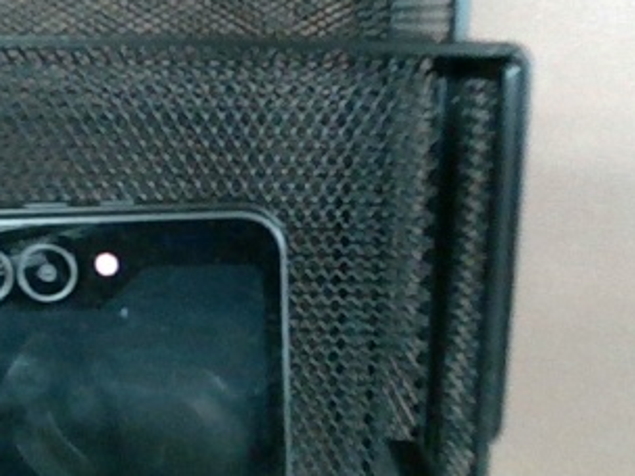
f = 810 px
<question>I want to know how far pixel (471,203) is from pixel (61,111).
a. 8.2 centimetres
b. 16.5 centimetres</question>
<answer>b</answer>
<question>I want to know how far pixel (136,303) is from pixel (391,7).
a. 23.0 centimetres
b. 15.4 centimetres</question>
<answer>b</answer>
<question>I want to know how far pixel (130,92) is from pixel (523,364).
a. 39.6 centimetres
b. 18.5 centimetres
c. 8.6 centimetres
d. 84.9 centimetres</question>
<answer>b</answer>
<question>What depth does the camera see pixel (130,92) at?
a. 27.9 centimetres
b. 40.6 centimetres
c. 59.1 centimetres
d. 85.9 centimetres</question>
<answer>a</answer>
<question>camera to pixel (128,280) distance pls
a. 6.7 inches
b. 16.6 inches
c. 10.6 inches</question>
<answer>a</answer>
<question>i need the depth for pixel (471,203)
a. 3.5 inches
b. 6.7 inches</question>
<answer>b</answer>
